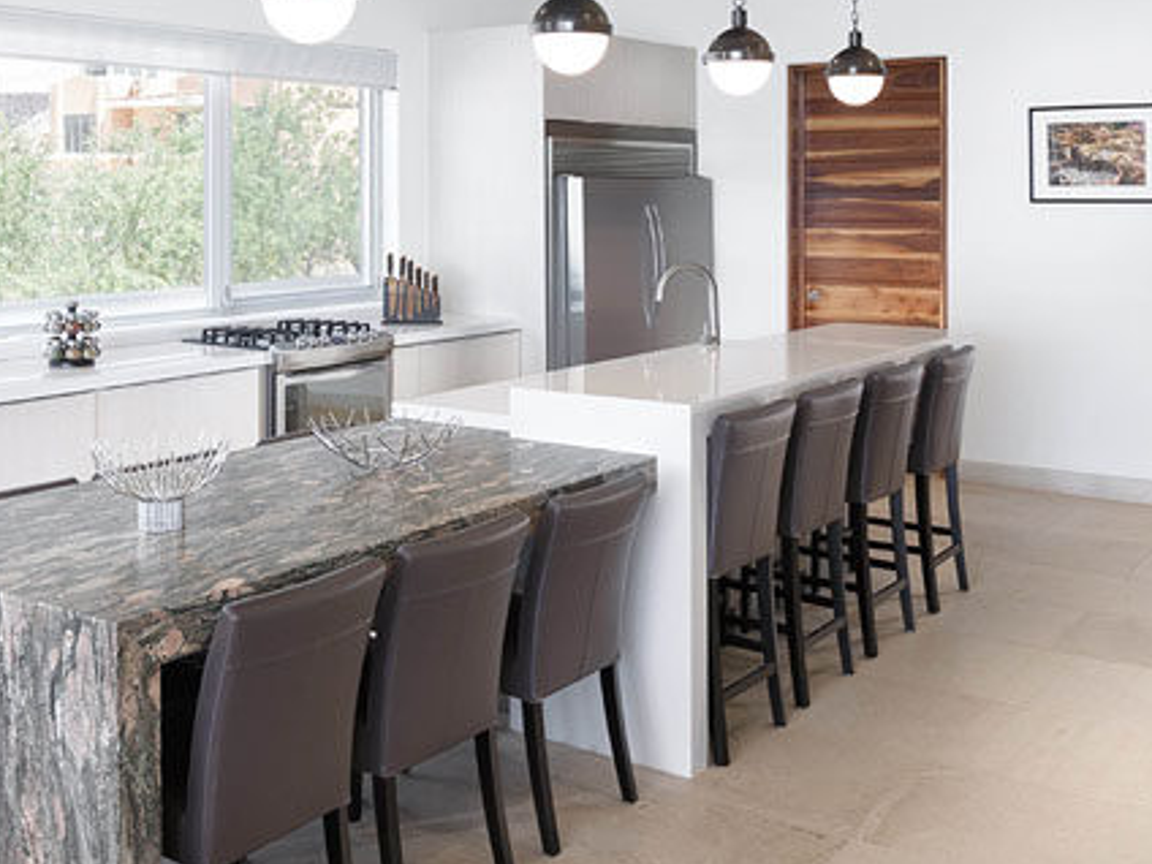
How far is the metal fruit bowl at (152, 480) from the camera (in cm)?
296.5
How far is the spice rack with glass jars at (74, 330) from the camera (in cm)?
516.4
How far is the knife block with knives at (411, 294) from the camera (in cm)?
690.2
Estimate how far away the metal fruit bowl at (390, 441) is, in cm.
360.7
